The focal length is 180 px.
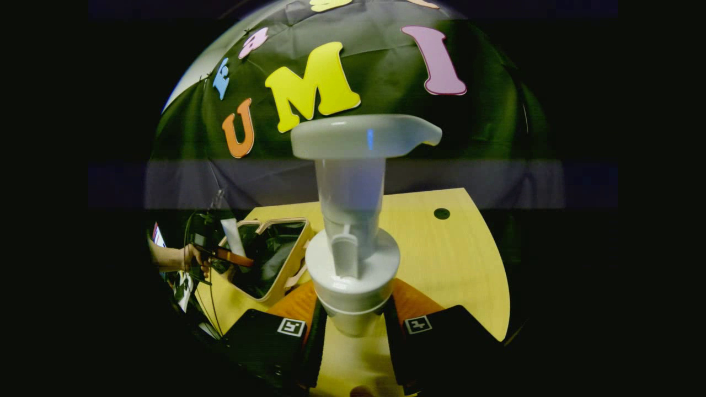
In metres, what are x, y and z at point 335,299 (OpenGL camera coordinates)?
(-0.007, -0.047, -0.080)

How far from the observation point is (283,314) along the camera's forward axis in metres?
0.086

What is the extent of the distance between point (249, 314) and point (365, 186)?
96 mm

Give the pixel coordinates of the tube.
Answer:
[232,236]

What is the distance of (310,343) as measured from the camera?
63 millimetres

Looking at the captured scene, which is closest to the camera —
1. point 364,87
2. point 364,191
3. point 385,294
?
point 364,191

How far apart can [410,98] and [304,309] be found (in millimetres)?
694

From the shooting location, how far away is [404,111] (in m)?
0.521

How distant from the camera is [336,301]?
81mm

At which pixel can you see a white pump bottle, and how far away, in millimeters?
(353,265), 72 millimeters

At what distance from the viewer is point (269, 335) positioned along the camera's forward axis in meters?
0.061

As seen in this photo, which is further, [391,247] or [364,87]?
[364,87]

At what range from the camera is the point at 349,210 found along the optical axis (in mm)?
64

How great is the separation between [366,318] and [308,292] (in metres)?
0.044

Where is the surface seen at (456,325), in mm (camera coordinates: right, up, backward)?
(51, -60, -60)

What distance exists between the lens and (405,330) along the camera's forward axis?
0.218 feet

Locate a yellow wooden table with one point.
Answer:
[440, 259]

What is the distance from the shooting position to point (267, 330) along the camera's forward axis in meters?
0.065

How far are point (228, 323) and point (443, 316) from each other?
58.4 centimetres

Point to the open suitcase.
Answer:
(265, 259)

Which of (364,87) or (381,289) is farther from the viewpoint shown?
(364,87)
